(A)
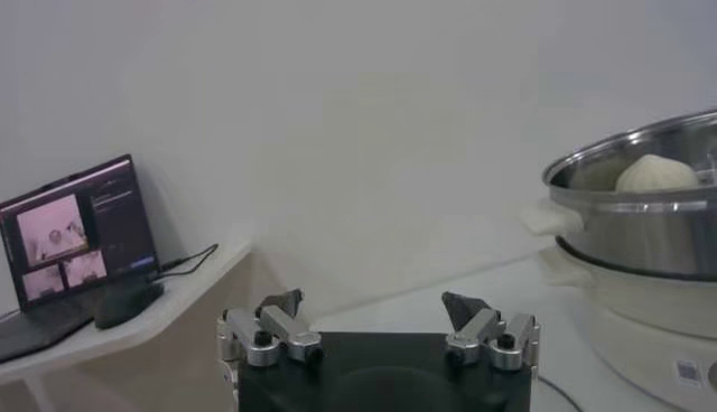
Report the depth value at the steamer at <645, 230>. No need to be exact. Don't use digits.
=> Twelve inches.
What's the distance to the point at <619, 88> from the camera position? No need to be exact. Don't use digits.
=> Twenty-five inches.
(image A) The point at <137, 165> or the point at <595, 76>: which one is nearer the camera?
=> The point at <595, 76>.
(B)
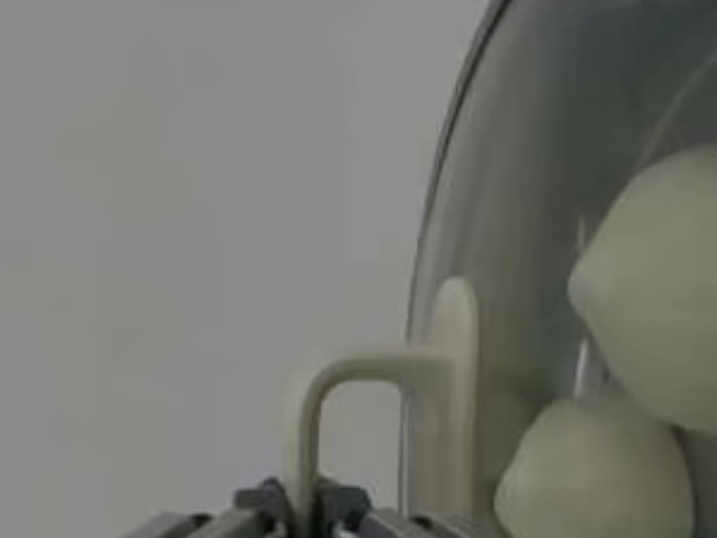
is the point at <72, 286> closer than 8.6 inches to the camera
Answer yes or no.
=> No.
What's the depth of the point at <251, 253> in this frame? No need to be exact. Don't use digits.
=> Twenty inches.
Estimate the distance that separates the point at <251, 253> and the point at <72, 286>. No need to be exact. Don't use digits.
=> Five inches.
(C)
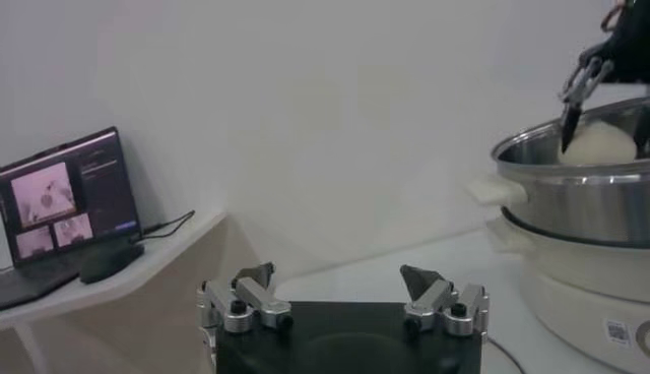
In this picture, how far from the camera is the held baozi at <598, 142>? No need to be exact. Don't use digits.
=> Sixteen inches.
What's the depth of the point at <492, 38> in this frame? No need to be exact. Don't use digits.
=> Twenty-five inches.
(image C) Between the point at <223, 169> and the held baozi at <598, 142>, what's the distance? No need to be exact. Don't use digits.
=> Twenty-six inches.
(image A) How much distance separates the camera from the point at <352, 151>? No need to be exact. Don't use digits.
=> Twenty-eight inches.
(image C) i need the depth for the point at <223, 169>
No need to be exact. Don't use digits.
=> Twenty-nine inches.
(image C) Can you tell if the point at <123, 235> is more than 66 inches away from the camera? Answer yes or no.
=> No.
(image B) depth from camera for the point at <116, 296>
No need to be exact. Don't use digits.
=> Twenty inches.
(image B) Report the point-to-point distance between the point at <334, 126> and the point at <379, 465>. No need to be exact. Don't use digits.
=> Nine inches.
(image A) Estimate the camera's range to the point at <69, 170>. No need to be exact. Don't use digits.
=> Thirty-one inches.
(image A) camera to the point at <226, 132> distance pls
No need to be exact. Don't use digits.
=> Twenty-nine inches.
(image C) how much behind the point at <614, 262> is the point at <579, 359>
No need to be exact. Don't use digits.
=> Three inches.
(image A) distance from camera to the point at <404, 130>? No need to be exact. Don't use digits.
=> Twenty-seven inches.
